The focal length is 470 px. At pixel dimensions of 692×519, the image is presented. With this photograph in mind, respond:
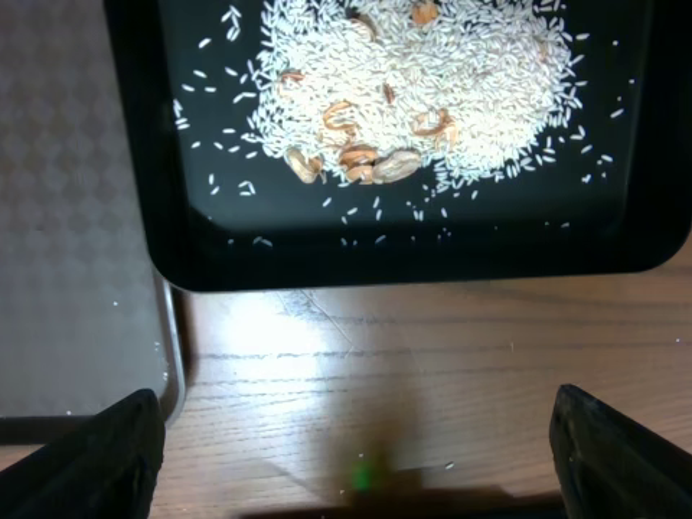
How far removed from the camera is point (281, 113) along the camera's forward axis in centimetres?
24.8

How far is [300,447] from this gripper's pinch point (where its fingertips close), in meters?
0.245

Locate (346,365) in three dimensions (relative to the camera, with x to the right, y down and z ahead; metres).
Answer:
(0.000, 0.067, 0.299)

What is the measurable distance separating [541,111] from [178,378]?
0.264m

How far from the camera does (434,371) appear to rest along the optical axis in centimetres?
30.1

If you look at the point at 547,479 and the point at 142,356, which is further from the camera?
the point at 547,479

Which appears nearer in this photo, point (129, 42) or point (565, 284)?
point (129, 42)

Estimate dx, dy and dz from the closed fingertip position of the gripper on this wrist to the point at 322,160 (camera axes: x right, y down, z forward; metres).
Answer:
(-0.013, -0.088, 0.160)

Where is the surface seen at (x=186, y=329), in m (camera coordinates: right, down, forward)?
(-0.099, 0.043, 0.290)

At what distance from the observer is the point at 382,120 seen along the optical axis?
0.814 feet

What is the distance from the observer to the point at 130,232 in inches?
10.55

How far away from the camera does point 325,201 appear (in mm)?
264

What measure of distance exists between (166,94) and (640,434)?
0.820ft

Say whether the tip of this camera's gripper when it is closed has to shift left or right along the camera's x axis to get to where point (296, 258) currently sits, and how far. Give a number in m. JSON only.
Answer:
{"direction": "left", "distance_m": 0.029}

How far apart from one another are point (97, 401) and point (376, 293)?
0.641ft

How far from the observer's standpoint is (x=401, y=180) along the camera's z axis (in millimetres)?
261

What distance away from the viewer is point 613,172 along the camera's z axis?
0.854 ft

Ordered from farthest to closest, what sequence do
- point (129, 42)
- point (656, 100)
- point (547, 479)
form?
point (547, 479)
point (656, 100)
point (129, 42)

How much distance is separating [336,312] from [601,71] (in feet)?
0.647

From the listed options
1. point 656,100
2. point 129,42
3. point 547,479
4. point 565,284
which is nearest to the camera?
point 129,42

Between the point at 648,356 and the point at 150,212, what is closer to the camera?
the point at 150,212

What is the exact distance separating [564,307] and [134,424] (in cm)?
26.5

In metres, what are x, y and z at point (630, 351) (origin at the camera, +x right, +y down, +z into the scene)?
(0.183, 0.059, 0.298)

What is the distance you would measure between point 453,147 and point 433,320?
4.14 inches

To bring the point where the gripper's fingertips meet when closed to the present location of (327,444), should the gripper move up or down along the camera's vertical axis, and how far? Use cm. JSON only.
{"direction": "down", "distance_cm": 9.1}

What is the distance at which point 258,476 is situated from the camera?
326mm

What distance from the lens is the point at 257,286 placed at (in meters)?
0.245
